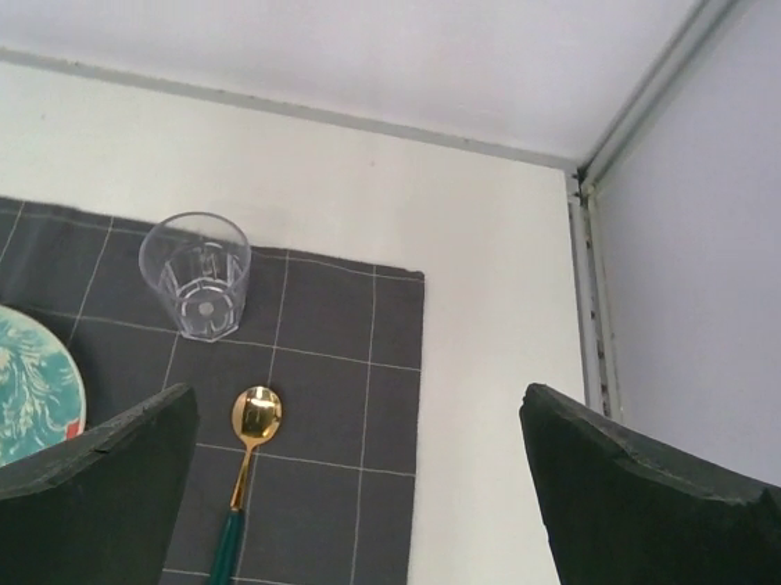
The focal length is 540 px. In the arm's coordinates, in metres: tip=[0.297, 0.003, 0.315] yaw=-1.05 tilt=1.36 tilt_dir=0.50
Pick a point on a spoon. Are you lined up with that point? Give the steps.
Spoon: pixel (257, 412)
Where the gripper would land if it went straight down: (312, 530)
Error right in the image ≈ -0.049 m
Error up in the image ≈ 0.088 m
Image right, in the arm's axes = (cos(yaw), sin(yaw)) = (cos(-1.05), sin(-1.05)) = (0.498, -0.867)
Image up, in the arm's axes = (-sin(yaw), cos(yaw)) = (0.867, 0.498)
Move = error right × image right + error up × image up = -0.049 × (0.498, -0.867) + 0.088 × (0.867, 0.498) = (0.052, 0.086) m
Goal = tip + move = (0.297, 0.003) + (0.052, 0.086) = (0.349, 0.089) m
Distance to move = √(0.052² + 0.086²) = 0.100 m
Lined up (within 0.02 m)? 0.100 ≥ 0.02, so no
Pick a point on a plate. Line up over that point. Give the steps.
Plate: pixel (2, 395)
Where the gripper would land if it went straight down: (312, 530)
Error right in the image ≈ -0.250 m
Error up in the image ≈ 0.094 m
Image right, in the arm's axes = (cos(yaw), sin(yaw)) = (cos(-1.05), sin(-1.05)) = (0.498, -0.867)
Image up, in the arm's axes = (-sin(yaw), cos(yaw)) = (0.867, 0.498)
Move = error right × image right + error up × image up = -0.250 × (0.498, -0.867) + 0.094 × (0.867, 0.498) = (-0.043, 0.264) m
Goal = tip + move = (0.297, 0.003) + (-0.043, 0.264) = (0.254, 0.267) m
Distance to move = √((-0.043)² + 0.264²) = 0.267 m
Lined up to begin with (within 0.02 m)? 0.267 ≥ 0.02, so no
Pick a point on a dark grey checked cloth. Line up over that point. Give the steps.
Dark grey checked cloth: pixel (330, 329)
Where the gripper would land if it went straight down: (312, 530)
Error right in the image ≈ 0.009 m
Error up in the image ≈ 0.179 m
Image right, in the arm's axes = (cos(yaw), sin(yaw)) = (cos(-1.05), sin(-1.05)) = (0.498, -0.867)
Image up, in the arm's axes = (-sin(yaw), cos(yaw)) = (0.867, 0.498)
Move = error right × image right + error up × image up = 0.009 × (0.498, -0.867) + 0.179 × (0.867, 0.498) = (0.160, 0.081) m
Goal = tip + move = (0.297, 0.003) + (0.160, 0.081) = (0.457, 0.084) m
Distance to move = √(0.160² + 0.081²) = 0.179 m
Lined up to begin with (within 0.02 m)? 0.179 ≥ 0.02, so no
